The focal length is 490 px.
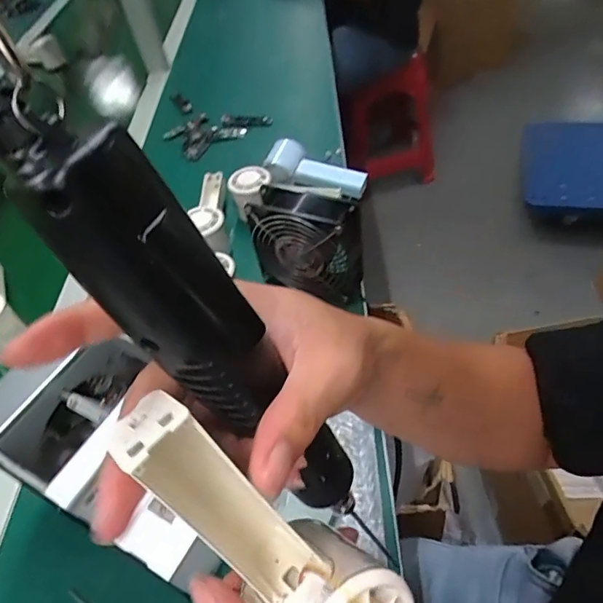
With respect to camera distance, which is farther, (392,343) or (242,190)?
(242,190)

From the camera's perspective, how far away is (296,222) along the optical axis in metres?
0.51

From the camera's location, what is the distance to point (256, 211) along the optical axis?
52.6cm

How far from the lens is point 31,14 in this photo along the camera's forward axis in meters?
1.60

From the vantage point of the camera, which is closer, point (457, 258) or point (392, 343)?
point (392, 343)

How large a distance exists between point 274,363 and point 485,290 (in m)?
1.42

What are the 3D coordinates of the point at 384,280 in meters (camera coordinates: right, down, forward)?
(0.274, -0.069, 1.630)

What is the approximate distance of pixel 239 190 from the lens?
648mm

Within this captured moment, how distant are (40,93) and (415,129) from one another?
1478 millimetres

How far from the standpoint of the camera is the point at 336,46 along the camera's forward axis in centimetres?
153.6

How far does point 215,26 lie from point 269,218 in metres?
1.24

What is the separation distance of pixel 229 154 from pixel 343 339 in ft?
2.47

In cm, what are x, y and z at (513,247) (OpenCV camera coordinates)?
(58.5, -15.0, 136.1)

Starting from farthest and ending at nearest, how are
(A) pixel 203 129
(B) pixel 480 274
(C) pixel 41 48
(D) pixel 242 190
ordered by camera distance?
(B) pixel 480 274
(C) pixel 41 48
(A) pixel 203 129
(D) pixel 242 190

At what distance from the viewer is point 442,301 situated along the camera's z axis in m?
1.58

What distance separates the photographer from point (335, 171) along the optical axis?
68.7 cm

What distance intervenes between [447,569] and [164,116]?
0.89 meters

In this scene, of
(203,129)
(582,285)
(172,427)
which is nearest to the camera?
(172,427)

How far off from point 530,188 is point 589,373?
1232 mm

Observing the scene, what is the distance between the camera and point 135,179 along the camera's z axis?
0.472 feet

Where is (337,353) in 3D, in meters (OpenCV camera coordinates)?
(0.014, 0.021, 0.197)

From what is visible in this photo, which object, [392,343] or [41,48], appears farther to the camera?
[41,48]

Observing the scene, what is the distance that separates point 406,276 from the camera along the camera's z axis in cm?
160.4
